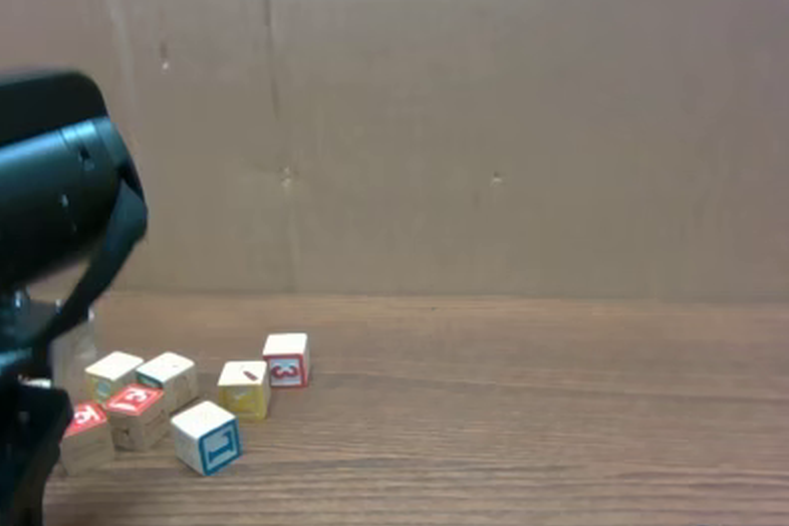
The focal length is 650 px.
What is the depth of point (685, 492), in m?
0.37
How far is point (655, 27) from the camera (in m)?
0.50
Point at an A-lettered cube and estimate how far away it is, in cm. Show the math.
Pixel: (203, 424)
Edges: (191, 407), (221, 466)
Size in the image = √((221 − 191)² + (466 − 407)²) = 66 px
Real size ≈ 4.1 cm
Distance = focal length × real size ÷ size in the image = 650 × 4.1 ÷ 66 = 40.4 cm
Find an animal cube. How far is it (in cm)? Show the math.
Pixel: (137, 406)
Edges: (131, 387), (146, 449)
Size in the image = √((146 − 131)² + (449 − 387)²) = 64 px
Real size ≈ 4.4 cm
Distance = focal length × real size ÷ size in the image = 650 × 4.4 ÷ 64 = 44.7 cm
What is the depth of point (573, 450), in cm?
40.7
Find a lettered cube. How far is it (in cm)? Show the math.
Pixel: (89, 452)
Edges: (74, 407), (92, 468)
Size in the image = √((92 − 74)² + (468 − 407)²) = 64 px
Real size ≈ 4.1 cm
Distance = focal length × real size ÷ size in the image = 650 × 4.1 ÷ 64 = 41.6 cm
